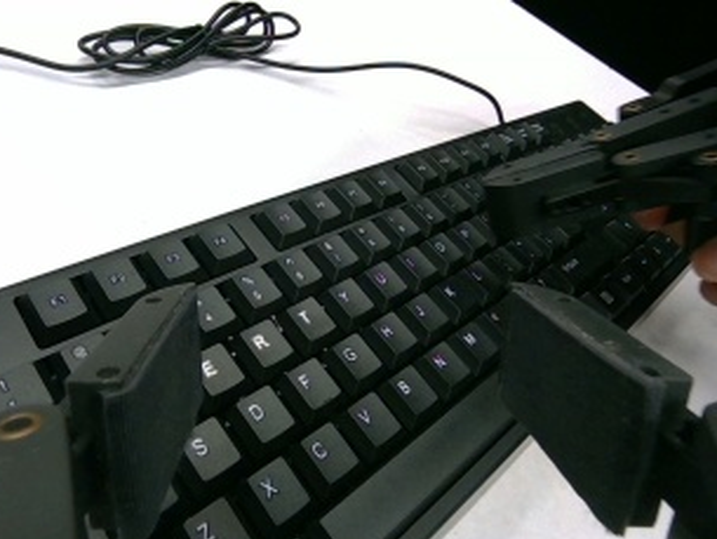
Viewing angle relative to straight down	47°
